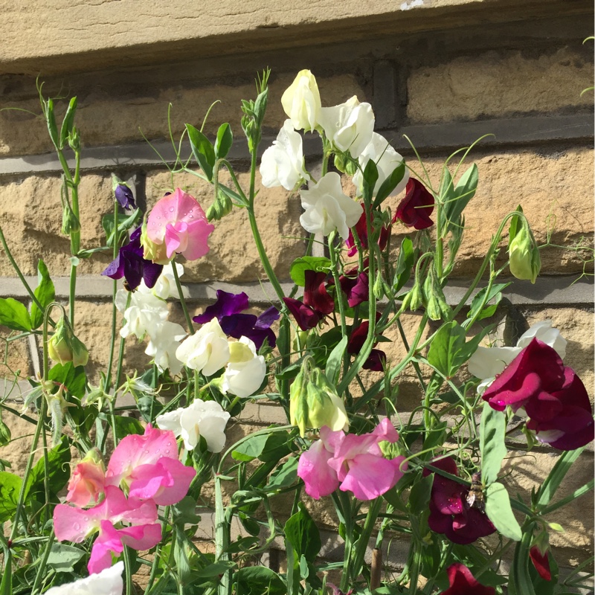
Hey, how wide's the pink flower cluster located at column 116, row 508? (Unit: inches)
3.0 inches.
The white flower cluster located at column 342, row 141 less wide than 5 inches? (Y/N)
Y.
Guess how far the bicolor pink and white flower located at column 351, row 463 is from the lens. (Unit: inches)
22.1 inches.
